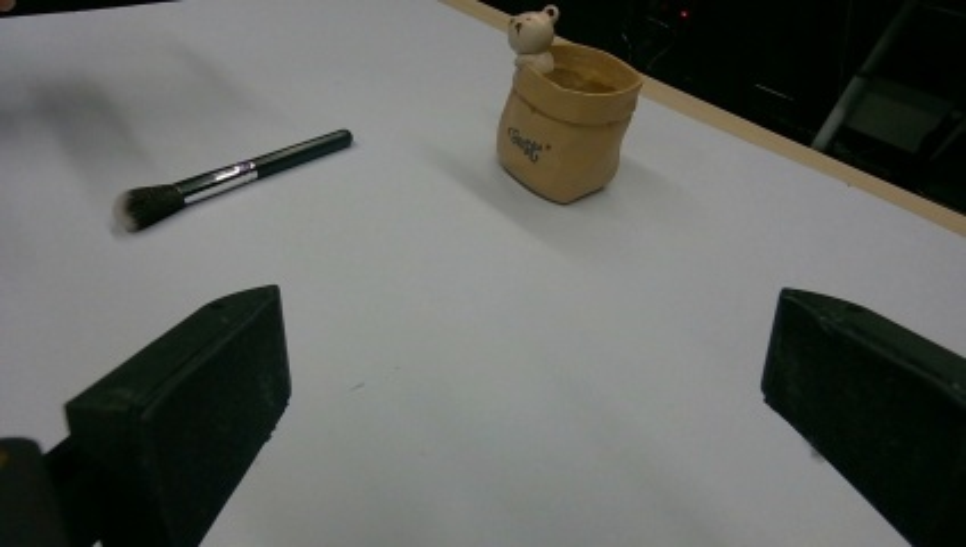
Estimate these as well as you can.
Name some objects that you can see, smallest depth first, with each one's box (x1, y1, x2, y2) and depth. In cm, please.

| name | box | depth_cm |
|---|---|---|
| black makeup brush | [114, 130, 353, 232] | 26.5 |
| tan bear pen holder | [497, 43, 642, 203] | 28.7 |

